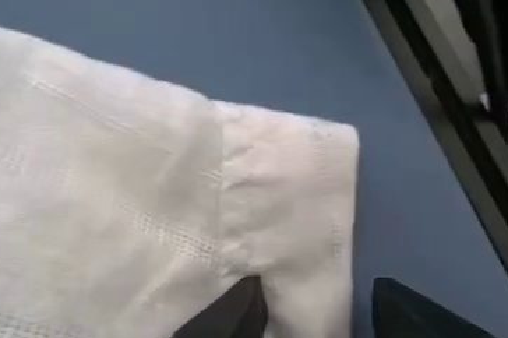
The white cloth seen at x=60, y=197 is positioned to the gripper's left.
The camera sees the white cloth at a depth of ten centimetres.
